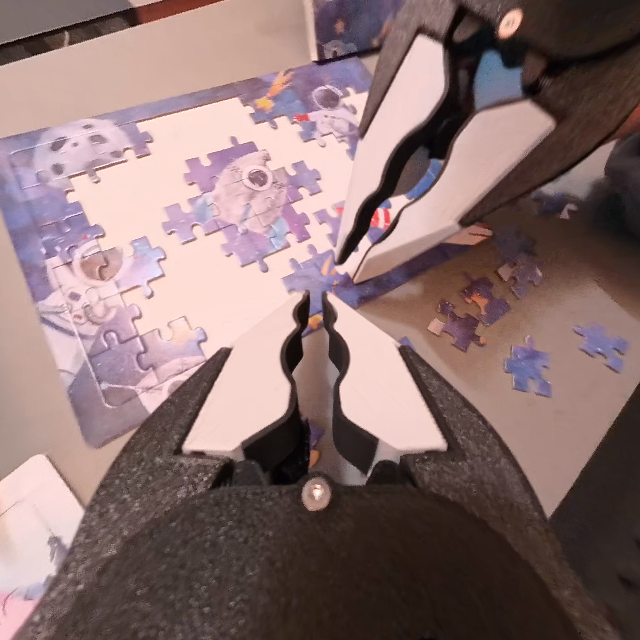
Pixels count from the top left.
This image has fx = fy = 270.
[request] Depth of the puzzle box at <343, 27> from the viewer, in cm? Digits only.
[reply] 23.2
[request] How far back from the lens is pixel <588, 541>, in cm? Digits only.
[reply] 14.5
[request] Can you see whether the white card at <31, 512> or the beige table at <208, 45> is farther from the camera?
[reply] beige table
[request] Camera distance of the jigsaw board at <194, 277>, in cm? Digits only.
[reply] 17.3
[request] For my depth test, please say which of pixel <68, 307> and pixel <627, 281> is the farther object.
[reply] pixel <627, 281>
